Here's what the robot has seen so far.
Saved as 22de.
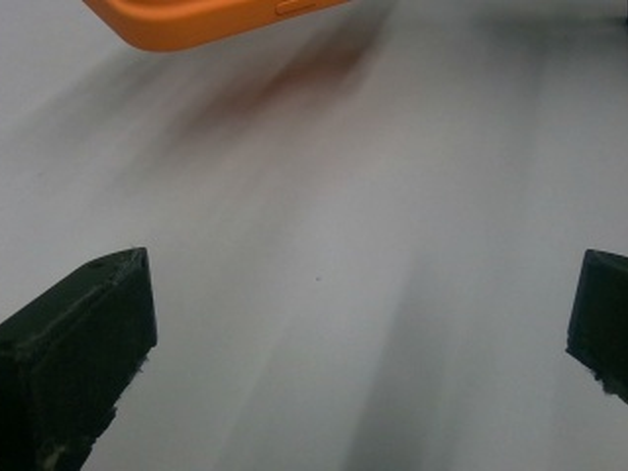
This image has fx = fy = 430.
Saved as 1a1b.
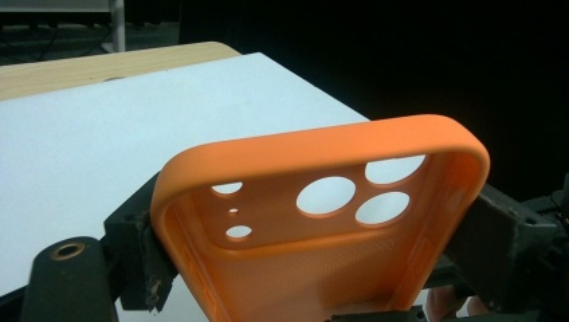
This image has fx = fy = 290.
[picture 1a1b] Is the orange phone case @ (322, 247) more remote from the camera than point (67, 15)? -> no
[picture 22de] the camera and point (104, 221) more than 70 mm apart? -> yes
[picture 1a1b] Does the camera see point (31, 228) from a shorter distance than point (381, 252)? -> no
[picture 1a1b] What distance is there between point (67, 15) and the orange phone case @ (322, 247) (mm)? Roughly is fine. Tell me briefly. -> Best guess: 2238 mm.
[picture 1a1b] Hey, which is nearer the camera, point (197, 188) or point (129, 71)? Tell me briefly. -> Point (197, 188).
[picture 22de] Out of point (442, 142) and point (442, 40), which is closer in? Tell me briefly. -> The closer one is point (442, 142).
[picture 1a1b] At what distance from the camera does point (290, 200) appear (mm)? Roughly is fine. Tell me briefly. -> 73 mm or so.
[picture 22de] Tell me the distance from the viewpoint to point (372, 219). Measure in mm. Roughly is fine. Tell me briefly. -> About 182 mm.
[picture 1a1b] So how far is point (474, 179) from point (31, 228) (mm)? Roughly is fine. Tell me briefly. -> It's about 246 mm.
